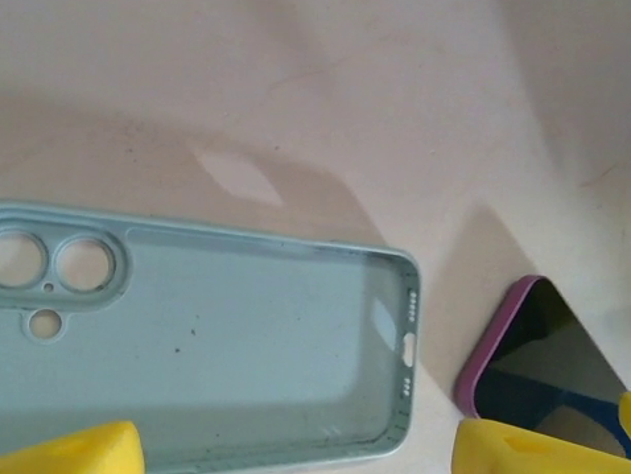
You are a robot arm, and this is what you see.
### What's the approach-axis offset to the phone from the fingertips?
11.3cm

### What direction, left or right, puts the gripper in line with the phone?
Right

